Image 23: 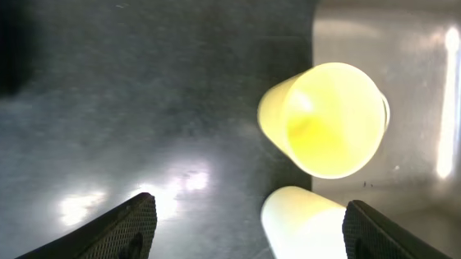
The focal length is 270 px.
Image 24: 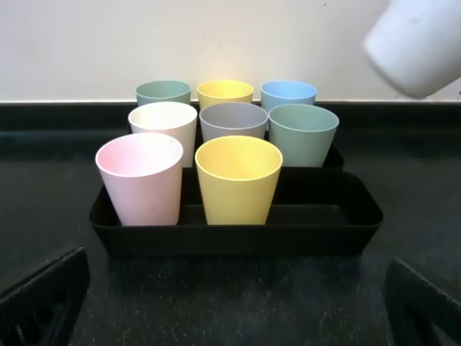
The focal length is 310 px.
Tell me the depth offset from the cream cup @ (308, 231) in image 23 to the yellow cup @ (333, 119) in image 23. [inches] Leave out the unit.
1.2

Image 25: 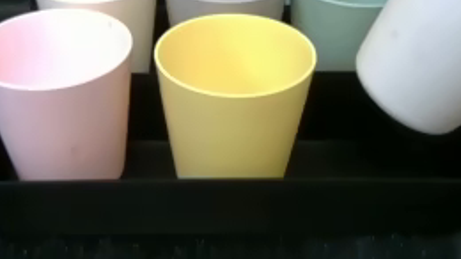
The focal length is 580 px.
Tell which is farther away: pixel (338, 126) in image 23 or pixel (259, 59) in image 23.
pixel (259, 59) in image 23

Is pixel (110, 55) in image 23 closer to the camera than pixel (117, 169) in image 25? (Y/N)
Y

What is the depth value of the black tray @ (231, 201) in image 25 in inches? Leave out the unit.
10.8

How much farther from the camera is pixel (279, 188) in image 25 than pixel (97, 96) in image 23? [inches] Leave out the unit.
2.0

